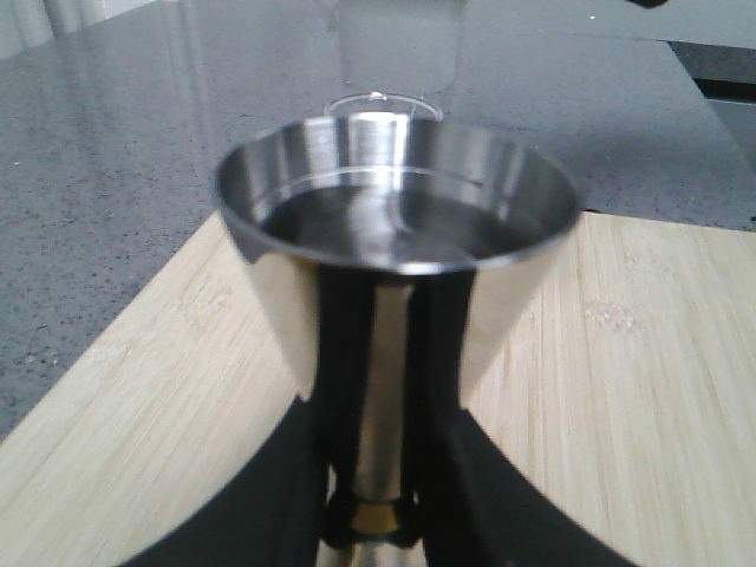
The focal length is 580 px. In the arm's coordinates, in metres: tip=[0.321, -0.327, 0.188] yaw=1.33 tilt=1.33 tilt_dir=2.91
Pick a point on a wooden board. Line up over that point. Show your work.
Wooden board: at (618, 392)
Spot straight below the gripper: (376, 425)
Error right in the image ≈ 0.083 m
Error up in the image ≈ 0.064 m
Image right, in the arm's axes = (cos(yaw), sin(yaw)) = (cos(1.33), sin(1.33)) = (0.238, 0.971)
Image up, in the arm's axes = (-sin(yaw), cos(yaw)) = (-0.971, 0.238)
Move = error right × image right + error up × image up = 0.083 × (0.238, 0.971) + 0.064 × (-0.971, 0.238) = (-0.042, 0.096) m
New position = tip + move = (0.321, -0.327) + (-0.042, 0.096) = (0.279, -0.231) m
Distance to move = √((-0.042)² + 0.096²) = 0.105 m
Lined up before moving (within 0.02 m)? 0.105 ≥ 0.02, so no
